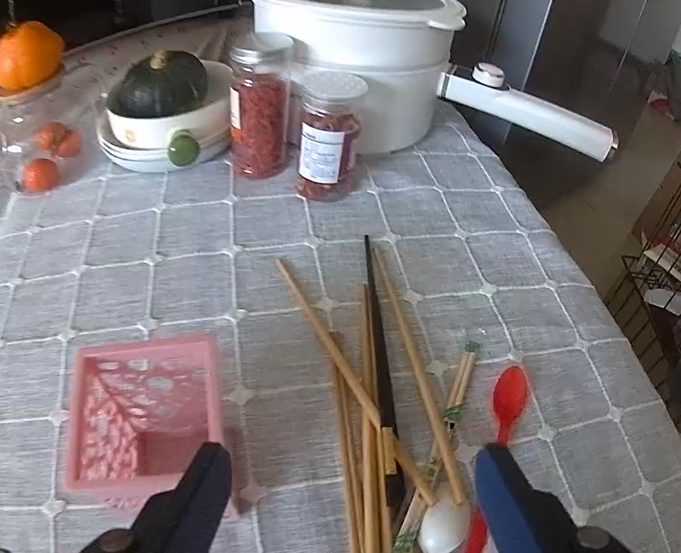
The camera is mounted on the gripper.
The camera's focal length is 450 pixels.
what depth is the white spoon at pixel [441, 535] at 22.8 cm.
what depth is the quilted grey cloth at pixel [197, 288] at 35.4 cm.
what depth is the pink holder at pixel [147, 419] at 24.7 cm.
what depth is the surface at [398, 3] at 39.9 cm.
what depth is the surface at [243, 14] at 58.6 cm.
